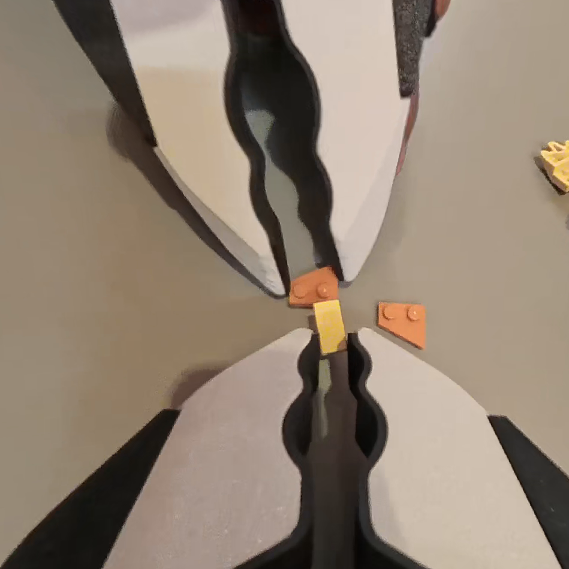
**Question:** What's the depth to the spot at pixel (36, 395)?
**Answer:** 6.3in

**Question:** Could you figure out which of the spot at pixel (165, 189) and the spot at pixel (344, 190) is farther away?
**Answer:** the spot at pixel (165, 189)

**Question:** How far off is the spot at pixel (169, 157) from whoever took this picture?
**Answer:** 5.7in

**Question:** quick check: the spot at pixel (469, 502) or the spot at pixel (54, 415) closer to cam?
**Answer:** the spot at pixel (469, 502)

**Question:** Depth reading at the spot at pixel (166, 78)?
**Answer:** 5.4in

